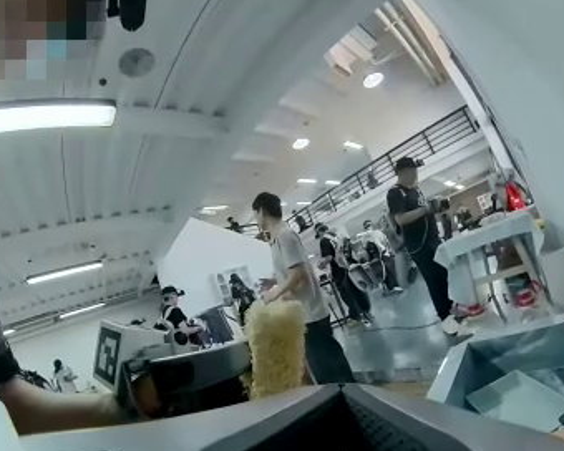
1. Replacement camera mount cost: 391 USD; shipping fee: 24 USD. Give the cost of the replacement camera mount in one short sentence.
The replacement camera mount costs 391 USD.
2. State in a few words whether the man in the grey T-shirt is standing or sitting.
He is standing.
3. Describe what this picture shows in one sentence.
A tilted view of a large, bright indoor space with a white ceiling and strip lights, where several people, some wearing caps and headgear, stand near tables and equipment below a railed upper level.
4. The spot at (561, 201) — depth, in feet?
2.6 feet
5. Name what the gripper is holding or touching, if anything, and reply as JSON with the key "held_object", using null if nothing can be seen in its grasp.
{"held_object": null}
